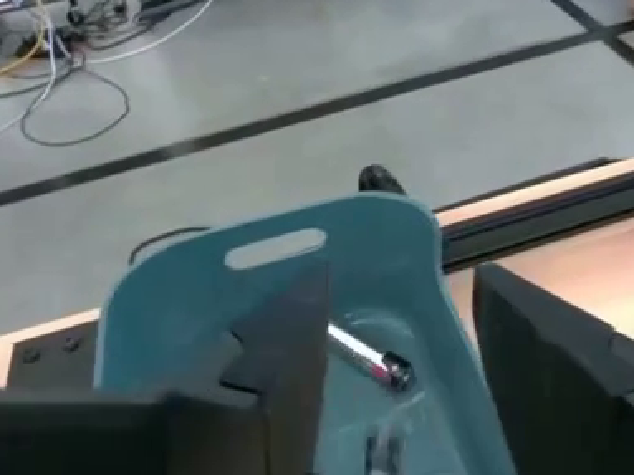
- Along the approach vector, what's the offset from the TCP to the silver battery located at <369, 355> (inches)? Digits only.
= 5.0
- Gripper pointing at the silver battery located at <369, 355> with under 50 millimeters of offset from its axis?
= no
